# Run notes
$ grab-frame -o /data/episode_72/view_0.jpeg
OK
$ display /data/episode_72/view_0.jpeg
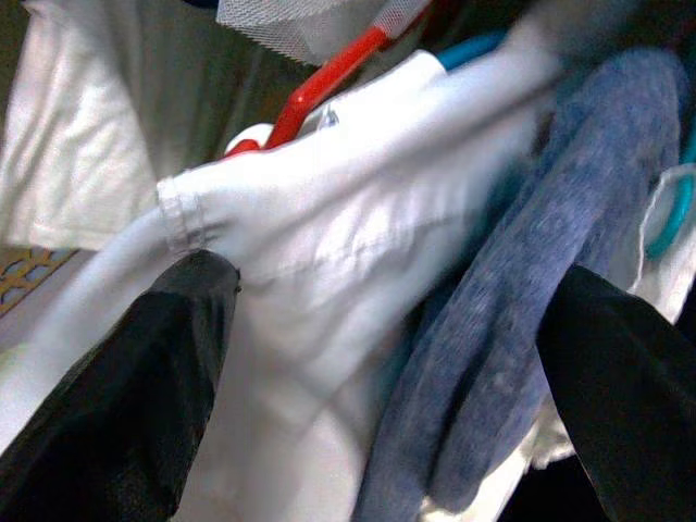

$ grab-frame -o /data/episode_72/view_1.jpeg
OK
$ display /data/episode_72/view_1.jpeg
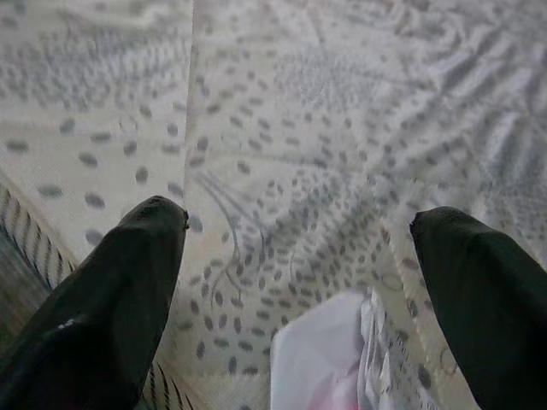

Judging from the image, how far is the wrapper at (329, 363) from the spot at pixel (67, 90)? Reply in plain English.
Measured in 3D, the distance from the wrapper at (329, 363) to the spot at pixel (67, 90) is 17.1 cm.

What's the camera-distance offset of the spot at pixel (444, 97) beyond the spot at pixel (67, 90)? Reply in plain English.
Seen from the camera, the spot at pixel (444, 97) lies further off than the spot at pixel (67, 90) by about 11.2 cm.

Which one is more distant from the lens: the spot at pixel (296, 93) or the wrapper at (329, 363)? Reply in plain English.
Of the spot at pixel (296, 93) and the wrapper at (329, 363), the more remote from the camera is the spot at pixel (296, 93).

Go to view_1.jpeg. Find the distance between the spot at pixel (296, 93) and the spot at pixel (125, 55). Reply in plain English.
Taking depth into account, the spot at pixel (296, 93) and the spot at pixel (125, 55) are 10.3 cm apart.

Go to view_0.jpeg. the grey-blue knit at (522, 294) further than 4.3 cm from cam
yes

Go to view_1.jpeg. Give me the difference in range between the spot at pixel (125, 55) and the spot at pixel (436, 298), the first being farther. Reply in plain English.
The depth offset of the spot at pixel (125, 55) relative to the spot at pixel (436, 298) is 10.8 cm.

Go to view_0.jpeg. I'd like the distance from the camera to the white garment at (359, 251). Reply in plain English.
From where the picture was taken, the white garment at (359, 251) is about 11.3 cm away.

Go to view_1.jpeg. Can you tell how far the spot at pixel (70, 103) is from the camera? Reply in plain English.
The z-distance from the camera to the spot at pixel (70, 103) is 16.5 cm.

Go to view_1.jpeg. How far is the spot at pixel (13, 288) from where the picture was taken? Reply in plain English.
The distance from the camera to the spot at pixel (13, 288) is 12.0 cm.

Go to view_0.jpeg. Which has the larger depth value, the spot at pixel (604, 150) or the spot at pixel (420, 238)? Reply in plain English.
Comparing the spot at pixel (604, 150) with the spot at pixel (420, 238), the object at greater depth is the spot at pixel (420, 238).

